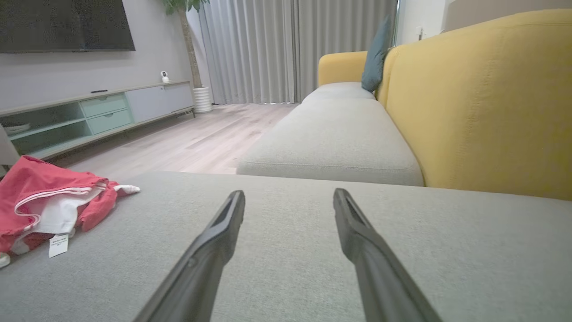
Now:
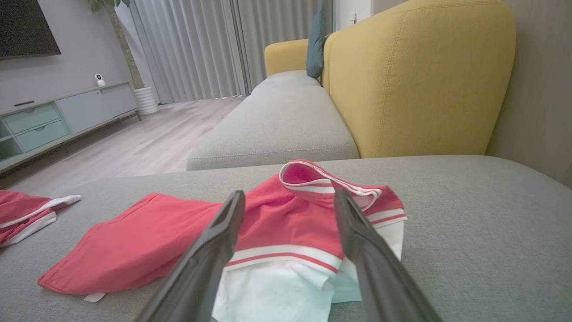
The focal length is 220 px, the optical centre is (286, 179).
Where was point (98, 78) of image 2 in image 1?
[163, 74]
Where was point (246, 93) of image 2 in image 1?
[295, 100]
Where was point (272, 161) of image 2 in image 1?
[327, 176]
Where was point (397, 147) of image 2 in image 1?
[475, 180]
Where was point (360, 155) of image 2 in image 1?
[425, 182]
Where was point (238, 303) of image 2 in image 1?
out of view
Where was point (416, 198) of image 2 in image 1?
[518, 251]
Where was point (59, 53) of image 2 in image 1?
[134, 49]
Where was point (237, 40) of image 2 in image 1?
[293, 49]
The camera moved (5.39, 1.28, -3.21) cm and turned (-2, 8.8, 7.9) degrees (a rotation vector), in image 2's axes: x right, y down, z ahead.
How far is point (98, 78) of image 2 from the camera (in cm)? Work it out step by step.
Same point in image 1: (163, 74)
Lens distortion: too large to triangulate
Estimated depth ≈ 261.3 cm
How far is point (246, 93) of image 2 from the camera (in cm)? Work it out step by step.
Same point in image 1: (295, 100)
Lens distortion: small
Corrected for the turn = (295, 100) rotated by (2, -8.8, -7.9) degrees = (249, 92)
Parallax in x = 249 - 246 = 3 px, too small to triangulate
Estimated depth ≈ 368.2 cm
